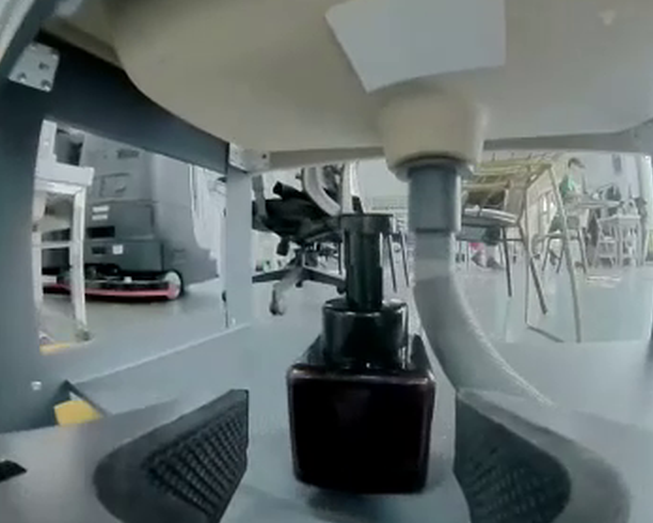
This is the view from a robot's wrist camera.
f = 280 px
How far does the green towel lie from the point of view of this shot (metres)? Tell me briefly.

I can't find the green towel in this picture.

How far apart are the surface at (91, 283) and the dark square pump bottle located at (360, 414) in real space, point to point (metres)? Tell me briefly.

I'd say 1.521 m.

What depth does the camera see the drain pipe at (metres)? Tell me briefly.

Maybe 0.187 m.

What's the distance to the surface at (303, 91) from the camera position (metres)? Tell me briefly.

0.172 m, roughly.

